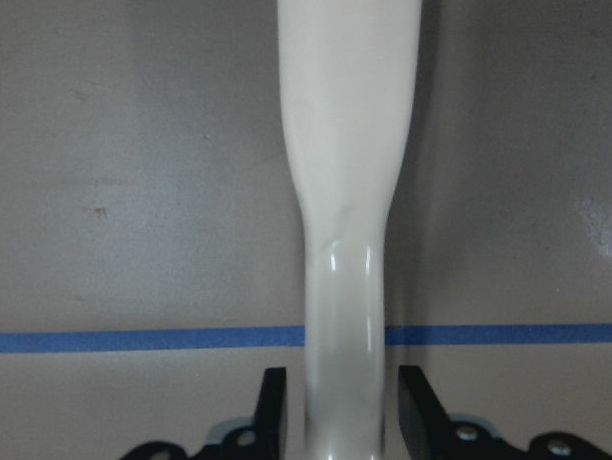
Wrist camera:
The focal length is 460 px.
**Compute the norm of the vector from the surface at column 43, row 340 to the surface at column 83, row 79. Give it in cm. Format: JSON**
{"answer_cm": 11.2}

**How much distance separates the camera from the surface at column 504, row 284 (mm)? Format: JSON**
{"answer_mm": 201}

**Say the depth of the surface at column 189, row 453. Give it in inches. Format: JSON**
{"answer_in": 8.7}

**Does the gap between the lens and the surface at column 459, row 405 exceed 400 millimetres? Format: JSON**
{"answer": false}

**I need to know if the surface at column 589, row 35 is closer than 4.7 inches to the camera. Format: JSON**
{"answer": false}

